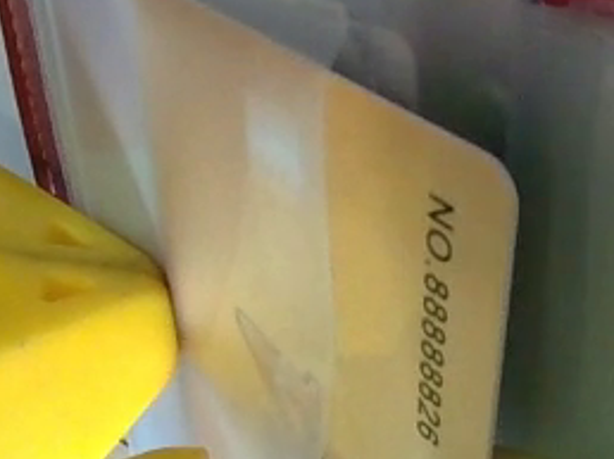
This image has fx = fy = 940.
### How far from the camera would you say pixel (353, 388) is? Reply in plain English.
The distance between the lens and pixel (353, 388) is 92mm.

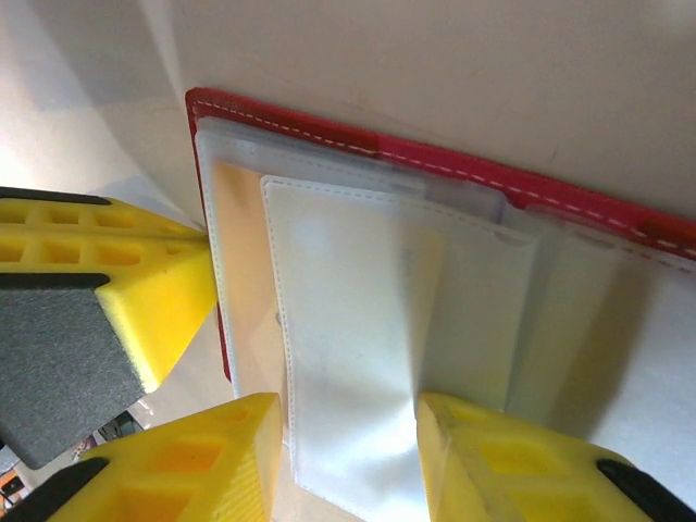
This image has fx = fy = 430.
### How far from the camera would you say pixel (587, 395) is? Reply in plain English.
The distance between the lens and pixel (587, 395) is 72mm.

